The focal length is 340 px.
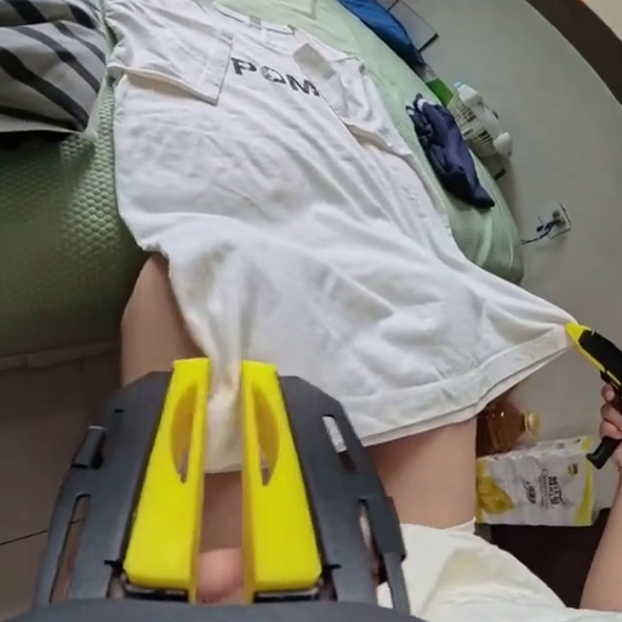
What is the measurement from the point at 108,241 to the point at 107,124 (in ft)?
0.465

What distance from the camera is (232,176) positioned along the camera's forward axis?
36.4cm

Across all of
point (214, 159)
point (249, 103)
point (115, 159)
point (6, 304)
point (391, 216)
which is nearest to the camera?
point (6, 304)

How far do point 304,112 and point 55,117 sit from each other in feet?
1.247

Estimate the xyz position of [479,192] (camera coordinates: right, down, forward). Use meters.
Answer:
(0.476, -0.340, 0.901)

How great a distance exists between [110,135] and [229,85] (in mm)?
210

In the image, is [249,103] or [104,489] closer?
[104,489]

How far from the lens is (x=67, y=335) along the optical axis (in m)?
0.297

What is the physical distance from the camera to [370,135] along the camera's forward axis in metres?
0.581

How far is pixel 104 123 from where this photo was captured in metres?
0.295

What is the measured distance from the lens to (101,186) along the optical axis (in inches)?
10.88

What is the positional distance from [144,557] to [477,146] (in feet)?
4.861

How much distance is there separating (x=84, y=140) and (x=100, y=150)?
21 millimetres

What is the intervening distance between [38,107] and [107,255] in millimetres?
147

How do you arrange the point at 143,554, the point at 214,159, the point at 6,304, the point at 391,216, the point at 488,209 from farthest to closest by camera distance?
the point at 488,209, the point at 391,216, the point at 214,159, the point at 6,304, the point at 143,554

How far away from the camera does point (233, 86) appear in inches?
17.01

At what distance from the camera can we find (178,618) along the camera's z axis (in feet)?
0.120

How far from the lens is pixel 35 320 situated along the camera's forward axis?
0.834ft

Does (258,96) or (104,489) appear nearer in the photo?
(104,489)

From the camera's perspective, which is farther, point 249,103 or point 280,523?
point 249,103

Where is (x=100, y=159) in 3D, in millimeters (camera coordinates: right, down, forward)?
(-196, -162, 282)

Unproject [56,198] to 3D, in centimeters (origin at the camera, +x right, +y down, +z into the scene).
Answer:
(-21.9, -11.6, 24.6)

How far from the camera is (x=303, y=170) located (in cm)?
43.7
